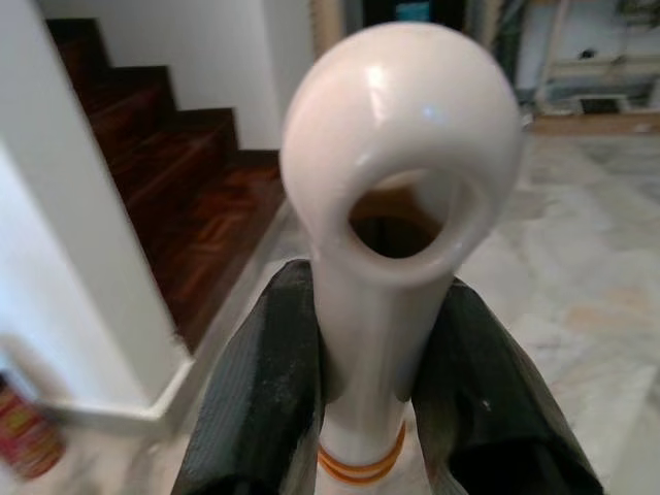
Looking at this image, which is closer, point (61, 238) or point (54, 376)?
point (61, 238)

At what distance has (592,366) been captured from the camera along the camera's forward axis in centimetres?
95.8

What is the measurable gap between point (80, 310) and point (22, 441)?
31.7cm

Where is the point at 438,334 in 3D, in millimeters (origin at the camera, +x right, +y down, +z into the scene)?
(18, 16, 74)

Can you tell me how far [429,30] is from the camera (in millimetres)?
69

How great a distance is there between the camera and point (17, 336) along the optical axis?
814 mm

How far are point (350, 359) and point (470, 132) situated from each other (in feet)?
0.136

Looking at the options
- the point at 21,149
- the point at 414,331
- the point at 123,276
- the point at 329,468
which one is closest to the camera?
the point at 414,331

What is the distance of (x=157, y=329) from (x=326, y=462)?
86.0cm

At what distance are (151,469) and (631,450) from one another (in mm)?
950

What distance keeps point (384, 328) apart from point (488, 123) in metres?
0.037

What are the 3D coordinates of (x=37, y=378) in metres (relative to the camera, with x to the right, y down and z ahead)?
(-0.620, 0.278, 0.874)

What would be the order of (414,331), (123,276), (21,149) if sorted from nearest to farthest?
(414,331)
(21,149)
(123,276)

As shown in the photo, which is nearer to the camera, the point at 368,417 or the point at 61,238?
the point at 368,417

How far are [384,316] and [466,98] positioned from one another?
3.6 cm

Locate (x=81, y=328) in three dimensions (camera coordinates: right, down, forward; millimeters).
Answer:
(-467, 152, 773)

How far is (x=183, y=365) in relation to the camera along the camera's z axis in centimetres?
94.5

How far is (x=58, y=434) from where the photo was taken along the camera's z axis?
0.926 meters

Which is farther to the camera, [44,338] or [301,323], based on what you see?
[44,338]

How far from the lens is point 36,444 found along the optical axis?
84.8 centimetres

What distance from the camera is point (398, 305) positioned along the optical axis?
6.1 cm

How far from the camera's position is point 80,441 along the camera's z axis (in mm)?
919

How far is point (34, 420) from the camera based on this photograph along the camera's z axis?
83.8 centimetres
